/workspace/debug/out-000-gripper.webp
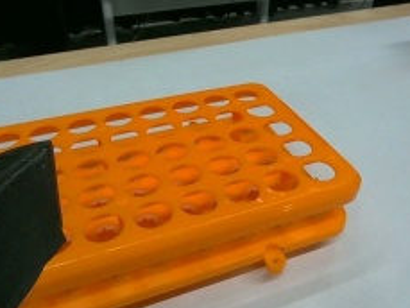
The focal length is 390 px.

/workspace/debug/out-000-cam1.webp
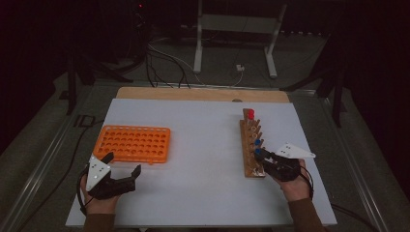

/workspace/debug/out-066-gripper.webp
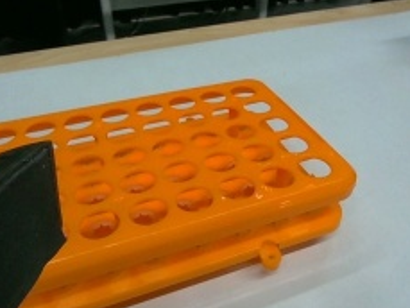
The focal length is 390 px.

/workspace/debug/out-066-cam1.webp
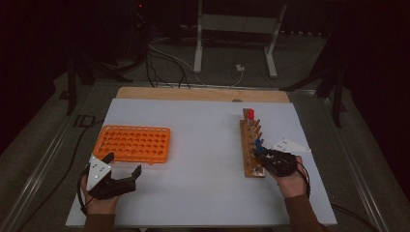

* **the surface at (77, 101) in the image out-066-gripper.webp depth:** 14.0 inches
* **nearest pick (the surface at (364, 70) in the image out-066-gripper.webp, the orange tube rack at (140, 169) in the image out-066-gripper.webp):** the orange tube rack at (140, 169) in the image out-066-gripper.webp
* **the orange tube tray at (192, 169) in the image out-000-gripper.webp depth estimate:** 8.4 inches
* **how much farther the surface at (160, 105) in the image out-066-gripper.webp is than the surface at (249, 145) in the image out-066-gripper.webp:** 1.4 inches
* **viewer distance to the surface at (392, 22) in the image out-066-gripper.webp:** 20.5 inches
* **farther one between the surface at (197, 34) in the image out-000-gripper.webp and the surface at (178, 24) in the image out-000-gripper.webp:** the surface at (178, 24) in the image out-000-gripper.webp
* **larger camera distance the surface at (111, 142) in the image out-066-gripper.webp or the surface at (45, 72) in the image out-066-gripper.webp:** the surface at (45, 72) in the image out-066-gripper.webp
